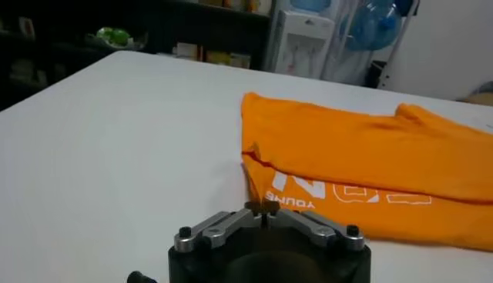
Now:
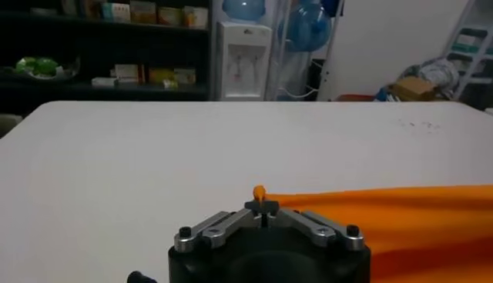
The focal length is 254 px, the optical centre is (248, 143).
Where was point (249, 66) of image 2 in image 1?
[306, 58]
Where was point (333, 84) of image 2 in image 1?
[392, 91]
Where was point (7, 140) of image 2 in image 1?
[85, 72]
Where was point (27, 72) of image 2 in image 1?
[104, 40]
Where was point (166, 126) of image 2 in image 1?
[221, 84]
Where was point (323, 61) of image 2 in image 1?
[384, 64]
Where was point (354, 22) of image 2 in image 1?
[428, 25]
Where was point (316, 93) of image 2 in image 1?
hidden
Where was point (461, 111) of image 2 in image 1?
out of view
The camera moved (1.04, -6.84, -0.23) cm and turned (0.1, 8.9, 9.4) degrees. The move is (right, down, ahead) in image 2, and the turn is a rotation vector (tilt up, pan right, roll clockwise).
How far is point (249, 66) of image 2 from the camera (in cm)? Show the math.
Same point in image 1: (306, 58)
Lens distortion: small
With the camera's turn undone = (306, 58) rotated by (-0.1, -8.9, -9.4) degrees = (252, 55)
Shift in y = 55 − 66 = -11 px
Pixels from centre = 55 − 143 = -88 px
Depth = (focal length × move down − pixels from centre × move ahead) / shift = (254 × (-6.84) − (-88) × (-0.23)) / (-11) = (-1737.36 − 20.24) / (-11) = -1757.6 / (-11) = 159.8 cm
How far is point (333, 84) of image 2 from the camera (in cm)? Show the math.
Same point in image 1: (392, 91)
Lens distortion: small
With the camera's turn undone = (392, 91) rotated by (-0.1, -8.9, -9.4) degrees = (334, 77)
Shift in y = 77 − 84 = -7 px, too small to triangulate
Depth by eye ≈ 221.5 cm
